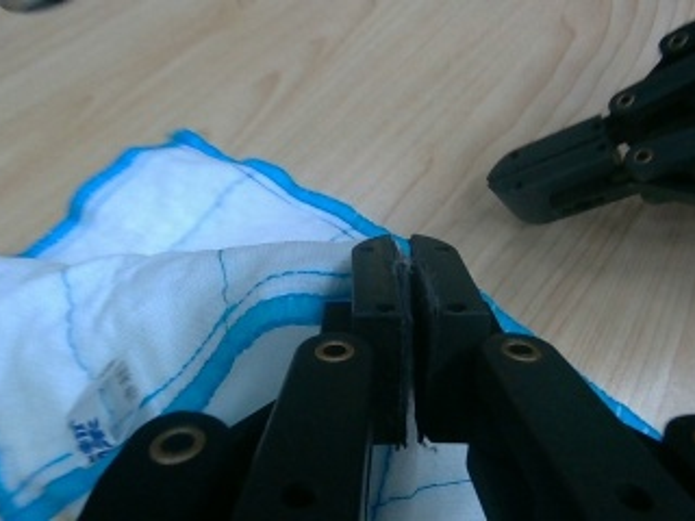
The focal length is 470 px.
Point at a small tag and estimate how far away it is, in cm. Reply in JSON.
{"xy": [105, 411], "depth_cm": 14.4}
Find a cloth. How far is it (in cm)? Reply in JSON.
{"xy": [146, 318], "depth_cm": 14.8}
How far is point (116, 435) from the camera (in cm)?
14.0
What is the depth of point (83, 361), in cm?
15.4
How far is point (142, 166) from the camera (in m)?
0.193
